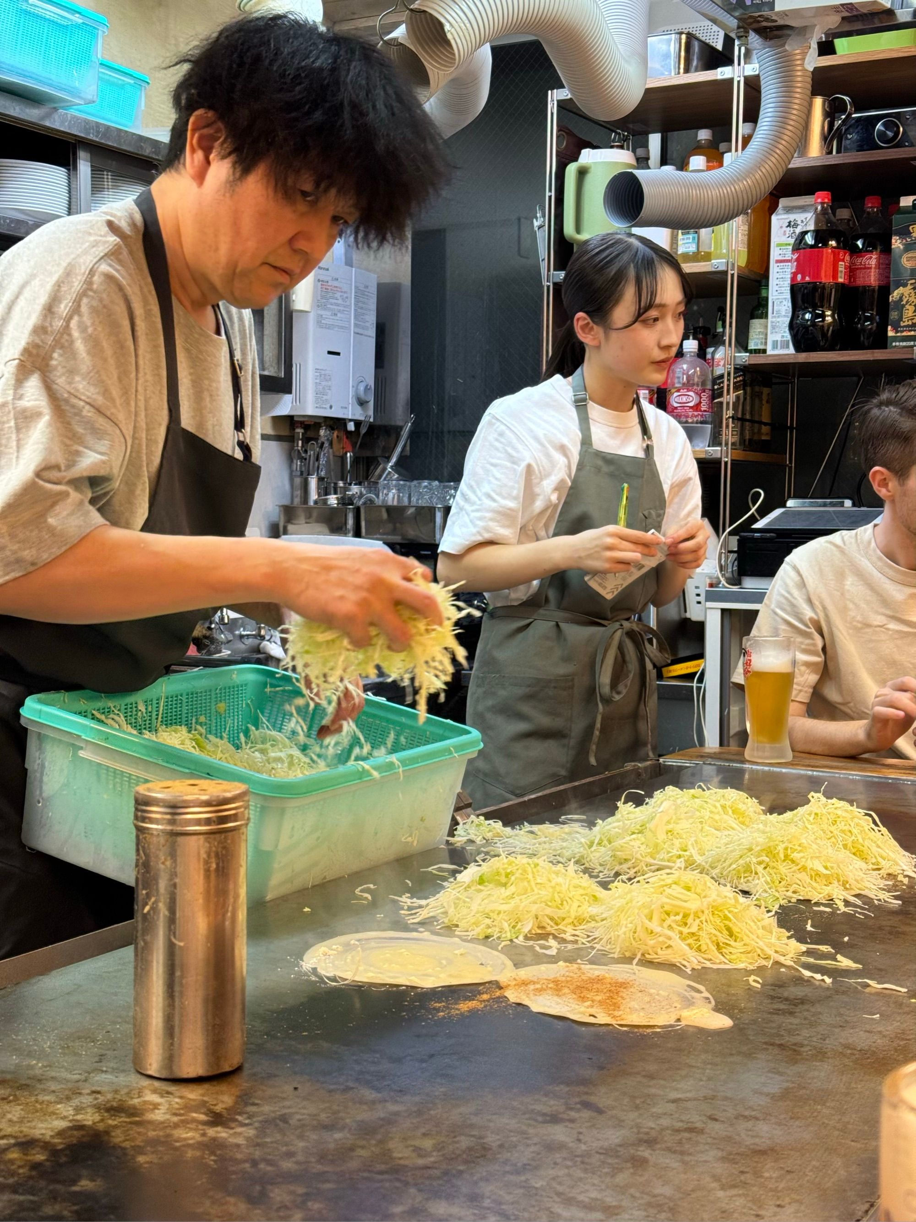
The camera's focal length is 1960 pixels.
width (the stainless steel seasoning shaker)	0.08 m
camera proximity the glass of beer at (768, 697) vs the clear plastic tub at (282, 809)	the clear plastic tub
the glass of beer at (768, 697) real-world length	0.16 m
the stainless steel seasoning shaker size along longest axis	0.22 m
